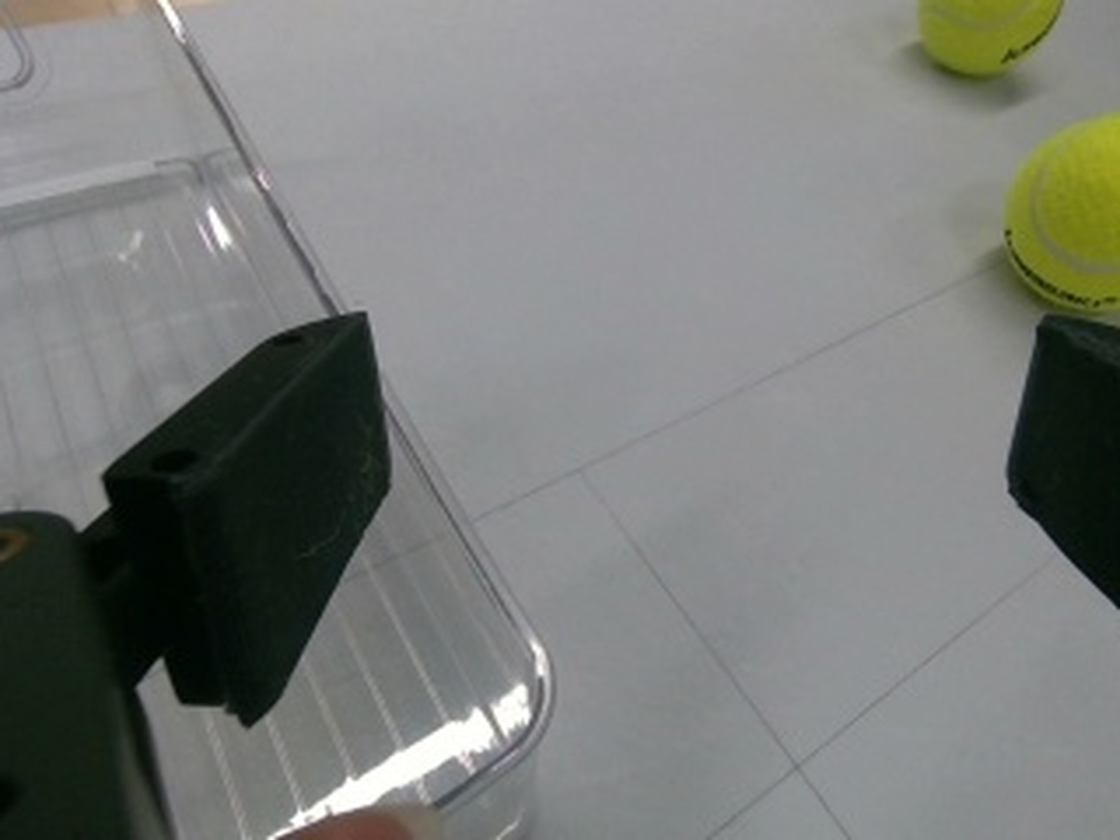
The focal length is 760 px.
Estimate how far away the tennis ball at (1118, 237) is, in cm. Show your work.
Actual size: about 6.2 cm
Edge pixels: (1118, 113), (1118, 306)
Size in the image = 306 - 113 = 193 px
Distance from the camera = focal length * actual size / size in the image = 760 * 6.2 / 193 = 24.4 cm
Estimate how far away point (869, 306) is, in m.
0.261
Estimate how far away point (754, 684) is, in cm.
17.2
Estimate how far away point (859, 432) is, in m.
0.224
